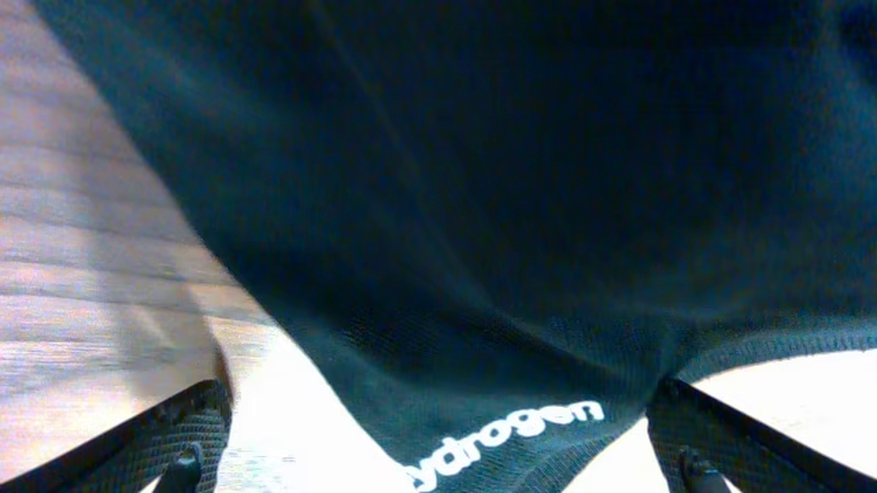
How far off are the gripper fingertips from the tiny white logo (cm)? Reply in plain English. Around 2.0 cm, I'd say.
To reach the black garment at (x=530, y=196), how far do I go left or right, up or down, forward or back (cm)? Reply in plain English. Move 1.9 cm right, 4.1 cm up and 1.7 cm forward.
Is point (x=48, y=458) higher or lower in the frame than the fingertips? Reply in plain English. In the frame, point (x=48, y=458) appears lower than the fingertips.
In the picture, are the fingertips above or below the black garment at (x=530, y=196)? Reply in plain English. The fingertips appear below the black garment at (x=530, y=196) in the picture.
